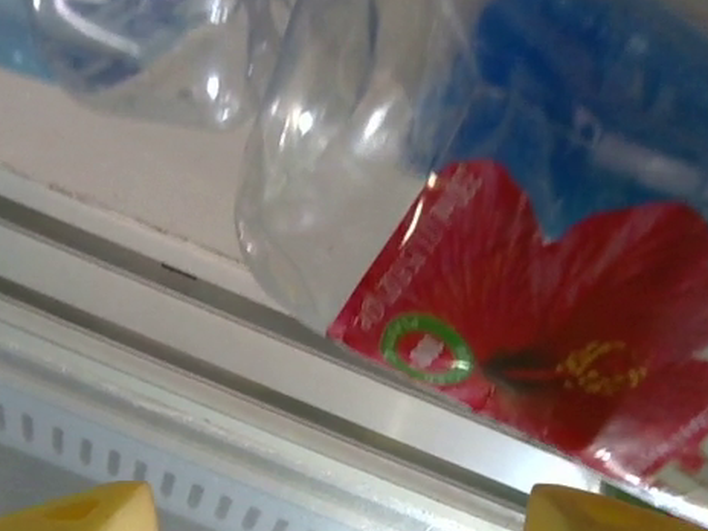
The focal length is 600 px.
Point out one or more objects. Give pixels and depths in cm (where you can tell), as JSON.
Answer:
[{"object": "clear red-labelled bottle", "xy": [353, 208]}, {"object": "metal rail", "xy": [154, 336], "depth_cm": 16.8}]

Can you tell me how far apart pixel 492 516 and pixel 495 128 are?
15.2 centimetres

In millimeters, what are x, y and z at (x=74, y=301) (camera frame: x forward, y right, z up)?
(167, -80, -10)

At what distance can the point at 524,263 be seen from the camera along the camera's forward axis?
0.218 ft

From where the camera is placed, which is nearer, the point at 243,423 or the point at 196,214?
the point at 196,214

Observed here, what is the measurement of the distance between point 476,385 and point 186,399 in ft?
0.411

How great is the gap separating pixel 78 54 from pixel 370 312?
0.146 feet

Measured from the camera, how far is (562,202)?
0.063 m

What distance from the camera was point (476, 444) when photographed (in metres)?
0.166

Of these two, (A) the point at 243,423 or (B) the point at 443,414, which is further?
(A) the point at 243,423

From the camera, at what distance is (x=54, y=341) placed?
0.587ft

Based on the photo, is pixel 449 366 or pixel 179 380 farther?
pixel 179 380

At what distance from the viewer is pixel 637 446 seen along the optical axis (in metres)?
0.079

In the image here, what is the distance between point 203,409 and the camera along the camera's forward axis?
0.182m

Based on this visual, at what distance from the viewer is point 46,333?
17.8 centimetres

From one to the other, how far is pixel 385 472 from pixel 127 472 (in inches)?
3.94

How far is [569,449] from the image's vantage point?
83 millimetres

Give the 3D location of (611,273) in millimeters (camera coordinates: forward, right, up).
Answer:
(65, 27, -1)
